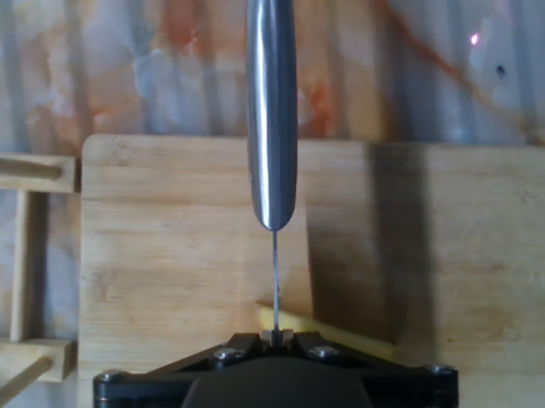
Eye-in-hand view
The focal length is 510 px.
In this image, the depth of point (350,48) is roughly 322 millimeters.
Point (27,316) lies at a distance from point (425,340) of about 243 millimeters.
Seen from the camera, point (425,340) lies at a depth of 307 millimeters.
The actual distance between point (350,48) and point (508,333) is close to 200 millimeters.
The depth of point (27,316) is 322 millimeters.
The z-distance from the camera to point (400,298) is 307 millimeters.
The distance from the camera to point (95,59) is 321 millimeters.
